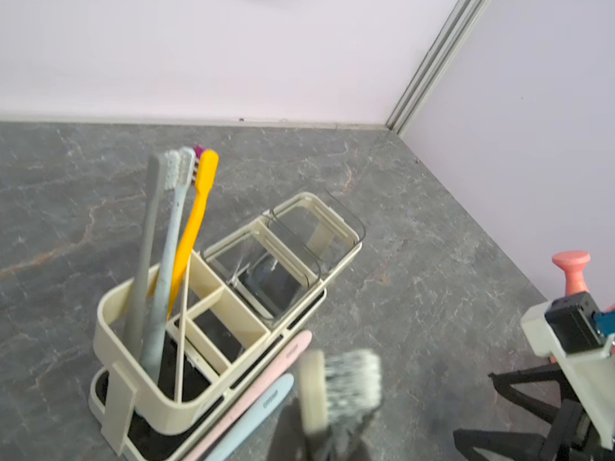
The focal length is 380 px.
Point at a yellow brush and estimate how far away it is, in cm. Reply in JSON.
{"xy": [206, 156], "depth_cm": 22.3}
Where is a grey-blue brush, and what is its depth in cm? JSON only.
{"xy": [326, 412], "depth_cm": 7.6}
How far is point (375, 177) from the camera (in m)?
0.664
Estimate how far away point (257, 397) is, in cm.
32.8
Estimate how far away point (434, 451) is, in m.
0.362
